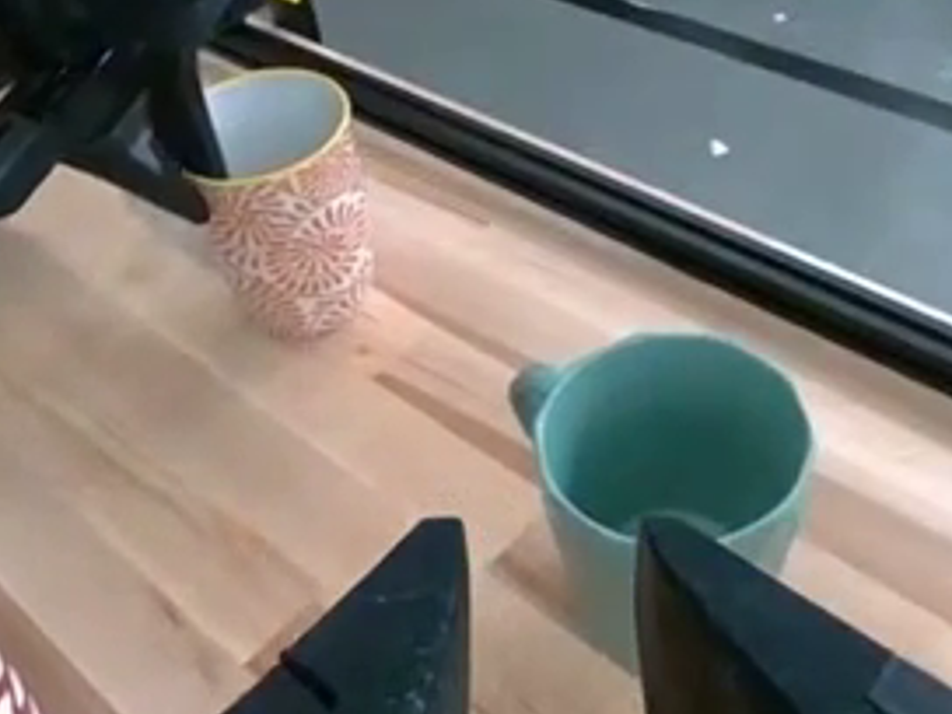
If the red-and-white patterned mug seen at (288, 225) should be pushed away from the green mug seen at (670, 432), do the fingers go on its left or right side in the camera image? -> Right
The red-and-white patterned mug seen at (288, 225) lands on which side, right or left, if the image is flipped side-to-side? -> Right
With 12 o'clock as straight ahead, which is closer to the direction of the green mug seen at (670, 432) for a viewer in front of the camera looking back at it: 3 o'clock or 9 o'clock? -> 9 o'clock
